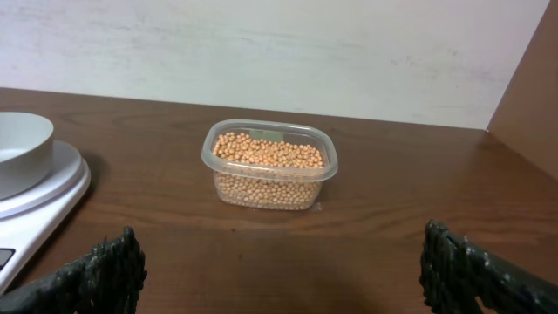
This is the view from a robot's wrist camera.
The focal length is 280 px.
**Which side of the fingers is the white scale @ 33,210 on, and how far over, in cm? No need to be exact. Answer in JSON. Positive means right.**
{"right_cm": -24}

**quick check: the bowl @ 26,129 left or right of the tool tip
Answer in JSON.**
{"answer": "left"}

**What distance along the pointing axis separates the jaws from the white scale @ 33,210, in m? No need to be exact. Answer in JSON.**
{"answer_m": 0.15}

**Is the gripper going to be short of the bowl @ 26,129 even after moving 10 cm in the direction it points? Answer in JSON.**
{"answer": true}

